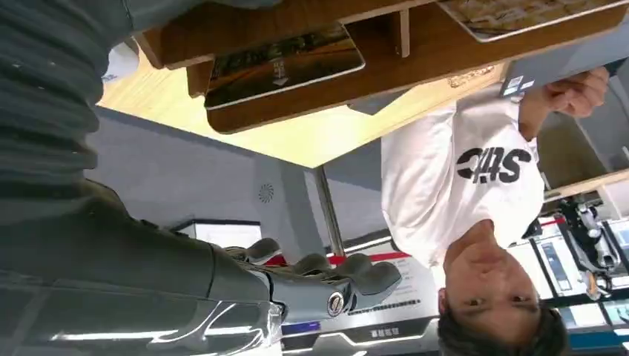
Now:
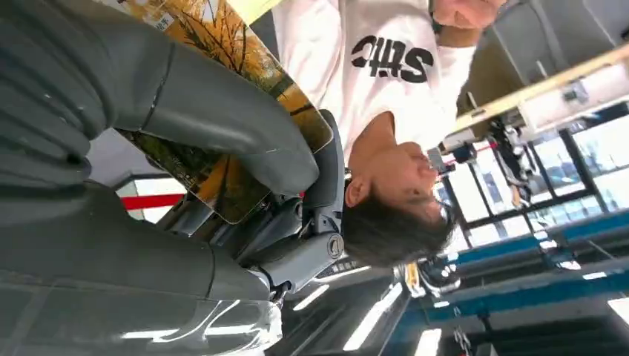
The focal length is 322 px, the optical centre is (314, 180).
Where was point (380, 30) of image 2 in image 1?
[487, 142]
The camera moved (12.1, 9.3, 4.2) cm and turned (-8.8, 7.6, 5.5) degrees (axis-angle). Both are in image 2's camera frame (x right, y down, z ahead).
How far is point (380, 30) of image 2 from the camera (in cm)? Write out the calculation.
Same point in image 1: (487, 142)
Lens distortion: small
Corrected for the turn = (487, 142) rotated by (8.8, -7.6, -5.5) degrees = (433, 80)
Disparity in x = 433 − 380 = 53 px
Pixels from centre = 433 − 314 = 119 px
Depth = (focal length × move right − pixels from centre × move ahead) ÷ disparity = (322 × 12.1 − 119 × 4.2) ÷ 53 = (3896.2 − 499.8) ÷ 53 = 3396.4 ÷ 53 = 64.1 cm
